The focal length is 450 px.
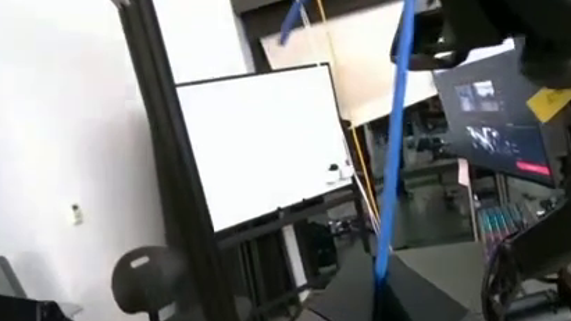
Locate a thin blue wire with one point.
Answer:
(398, 110)

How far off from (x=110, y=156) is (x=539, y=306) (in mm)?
2819

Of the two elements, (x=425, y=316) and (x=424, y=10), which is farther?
(x=424, y=10)

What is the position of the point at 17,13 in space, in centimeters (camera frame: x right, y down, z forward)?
(-144.5, -79.3, 265.7)

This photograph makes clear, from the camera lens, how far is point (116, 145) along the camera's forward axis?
2926 mm

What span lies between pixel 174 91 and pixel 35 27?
2.545 meters

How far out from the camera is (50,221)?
2.611 metres

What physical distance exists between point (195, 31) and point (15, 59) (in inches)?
39.05

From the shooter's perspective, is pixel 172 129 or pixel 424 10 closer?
pixel 424 10

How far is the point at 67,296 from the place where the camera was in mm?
2606

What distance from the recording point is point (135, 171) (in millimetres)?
2991

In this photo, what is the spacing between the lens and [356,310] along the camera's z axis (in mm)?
72

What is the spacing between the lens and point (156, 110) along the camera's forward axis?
58.9 cm

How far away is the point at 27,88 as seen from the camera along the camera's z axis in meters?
2.636

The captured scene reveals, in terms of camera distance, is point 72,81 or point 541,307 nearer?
point 541,307

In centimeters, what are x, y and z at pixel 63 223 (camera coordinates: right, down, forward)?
(-124.9, 36.0, 265.2)

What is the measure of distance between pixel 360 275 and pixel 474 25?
0.139m

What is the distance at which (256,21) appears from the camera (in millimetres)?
3124
